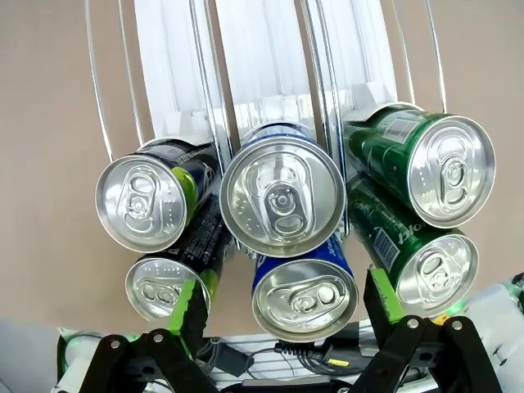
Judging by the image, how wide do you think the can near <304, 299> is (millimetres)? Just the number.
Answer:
49
